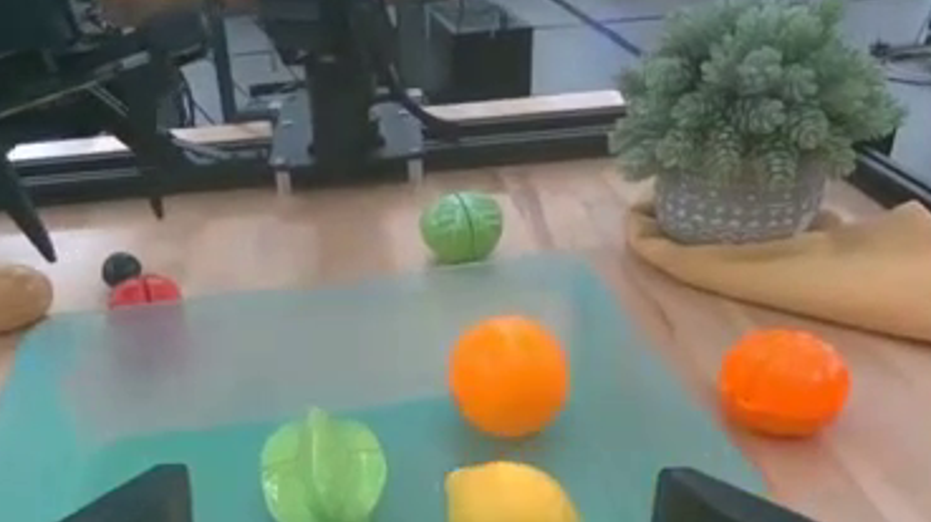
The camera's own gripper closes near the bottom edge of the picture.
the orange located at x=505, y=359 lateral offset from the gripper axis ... right by 2 inches
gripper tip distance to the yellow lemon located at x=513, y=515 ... 7 inches
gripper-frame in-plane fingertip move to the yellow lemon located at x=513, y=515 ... right by 2 inches / down by 4 inches
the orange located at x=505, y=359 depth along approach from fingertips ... 9 inches
